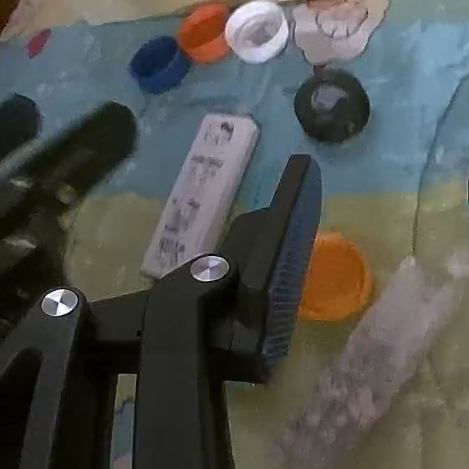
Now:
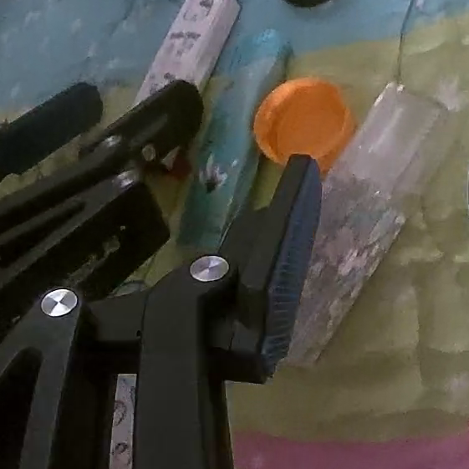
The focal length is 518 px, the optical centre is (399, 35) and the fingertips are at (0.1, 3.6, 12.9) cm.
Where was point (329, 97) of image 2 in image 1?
[349, 253]
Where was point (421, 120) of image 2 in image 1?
[434, 293]
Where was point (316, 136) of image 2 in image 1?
[336, 290]
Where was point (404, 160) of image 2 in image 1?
[416, 326]
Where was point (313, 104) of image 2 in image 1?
[332, 259]
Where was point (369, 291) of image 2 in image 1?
[380, 429]
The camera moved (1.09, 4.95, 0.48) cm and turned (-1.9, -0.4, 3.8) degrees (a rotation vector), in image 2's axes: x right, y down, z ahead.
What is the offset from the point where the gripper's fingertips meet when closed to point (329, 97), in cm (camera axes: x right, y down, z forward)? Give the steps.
Match in image 1: (349, 253)
Lens distortion: too large to triangulate
Depth by eye: about 15.7 cm
Right of the camera = (x - centre x) * depth / focal length = (329 - 399) * 15.7 / 518 = -2.1 cm
Down from the camera = (y - centre y) * depth / focal length = (97 - 35) * 15.7 / 518 = 1.9 cm
From the fingertips = (right, down, depth) - fingertips = (-2.1, 1.9, 15.7) - (0.1, 3.6, 12.9) = (-2.2, -1.7, 2.8) cm
Between the fingers? no
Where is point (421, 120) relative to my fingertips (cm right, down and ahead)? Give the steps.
Match in image 1: (434, 293)
Lens distortion: too large to triangulate
Depth by eye: about 14.2 cm
Right of the camera = (x - centre x) * depth / focal length = (421 - 399) * 14.2 / 518 = 0.6 cm
Down from the camera = (y - centre y) * depth / focal length = (120 - 35) * 14.2 / 518 = 2.3 cm
From the fingertips = (right, down, depth) - fingertips = (0.6, 2.3, 14.2) - (0.1, 3.6, 12.9) = (0.5, -1.3, 1.3) cm
Between the fingers? no
